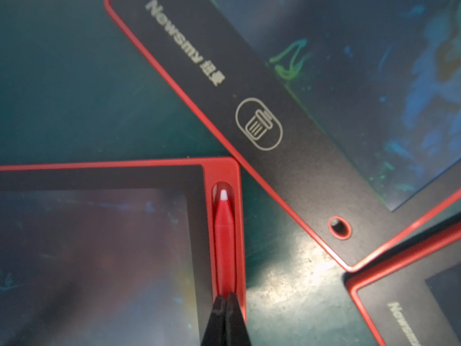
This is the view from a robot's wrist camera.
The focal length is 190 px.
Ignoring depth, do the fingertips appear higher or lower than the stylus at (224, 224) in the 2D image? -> In the 2D image, the fingertips appear lower than the stylus at (224, 224).
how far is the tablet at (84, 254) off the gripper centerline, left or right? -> 7.4 cm to the left to line up with the tablet at (84, 254).
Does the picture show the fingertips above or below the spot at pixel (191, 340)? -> In the picture, the fingertips are above the spot at pixel (191, 340).
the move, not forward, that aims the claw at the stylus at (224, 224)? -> You'd go 0.1 cm to the left and 3.6 cm up.
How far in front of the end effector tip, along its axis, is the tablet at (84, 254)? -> Close to 1.4 cm.
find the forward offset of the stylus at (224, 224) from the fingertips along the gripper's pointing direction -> The stylus at (224, 224) is 0.7 cm ahead.
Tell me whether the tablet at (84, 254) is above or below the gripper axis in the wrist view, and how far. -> It's 1.3 cm up.
